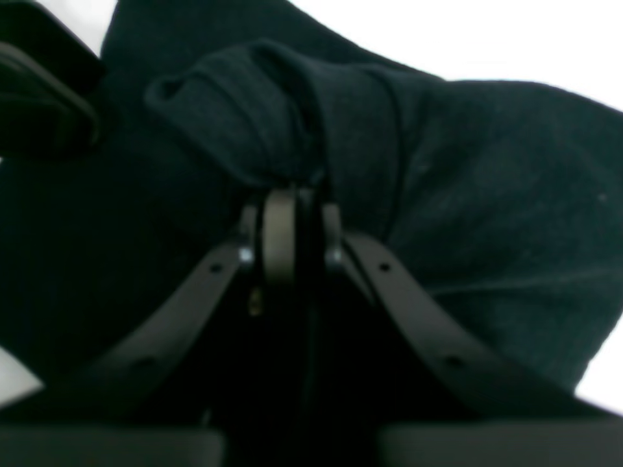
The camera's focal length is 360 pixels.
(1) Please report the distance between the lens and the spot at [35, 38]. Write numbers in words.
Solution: Fifteen centimetres
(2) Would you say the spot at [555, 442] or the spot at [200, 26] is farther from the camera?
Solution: The spot at [200, 26]
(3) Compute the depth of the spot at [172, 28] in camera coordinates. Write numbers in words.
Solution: Sixteen centimetres
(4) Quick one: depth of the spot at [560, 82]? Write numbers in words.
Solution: Eighteen centimetres
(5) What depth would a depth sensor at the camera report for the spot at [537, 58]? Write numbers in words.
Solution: Nineteen centimetres
